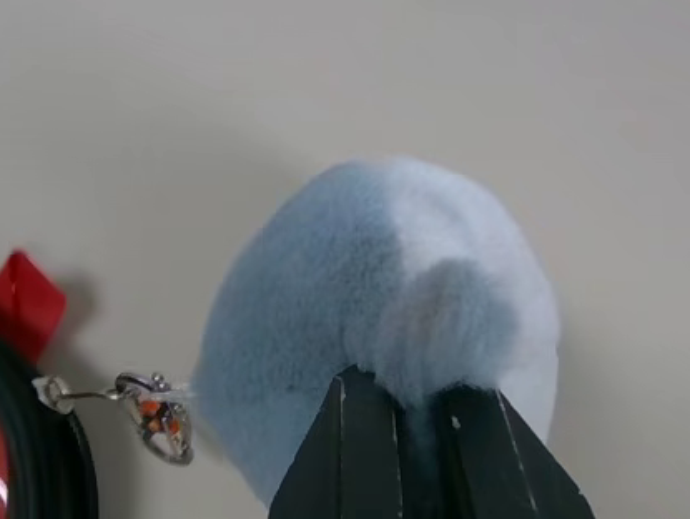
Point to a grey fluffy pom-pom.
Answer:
[371,310]

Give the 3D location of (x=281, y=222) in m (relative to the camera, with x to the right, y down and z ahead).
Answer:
(-0.011, -0.006, 0.116)

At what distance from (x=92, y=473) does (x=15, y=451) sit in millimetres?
21

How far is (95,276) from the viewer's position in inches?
8.04

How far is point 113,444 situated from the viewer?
18.3cm

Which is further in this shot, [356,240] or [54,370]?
[54,370]

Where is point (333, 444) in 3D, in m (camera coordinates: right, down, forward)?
(-0.001, 0.020, 0.071)

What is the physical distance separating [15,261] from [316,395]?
141 millimetres

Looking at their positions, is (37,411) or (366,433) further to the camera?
(37,411)

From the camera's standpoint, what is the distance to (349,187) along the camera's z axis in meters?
0.111

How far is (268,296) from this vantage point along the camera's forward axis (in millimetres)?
110

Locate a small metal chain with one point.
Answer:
[138, 401]

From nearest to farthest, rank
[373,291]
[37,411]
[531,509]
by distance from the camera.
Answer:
1. [531,509]
2. [373,291]
3. [37,411]

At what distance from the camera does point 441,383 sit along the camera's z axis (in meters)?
0.081

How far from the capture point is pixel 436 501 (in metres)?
0.072

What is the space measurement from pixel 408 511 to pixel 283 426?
4.2cm

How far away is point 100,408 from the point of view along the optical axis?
186 millimetres

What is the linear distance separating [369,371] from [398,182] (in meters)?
0.035

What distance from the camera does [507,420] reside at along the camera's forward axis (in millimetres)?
75
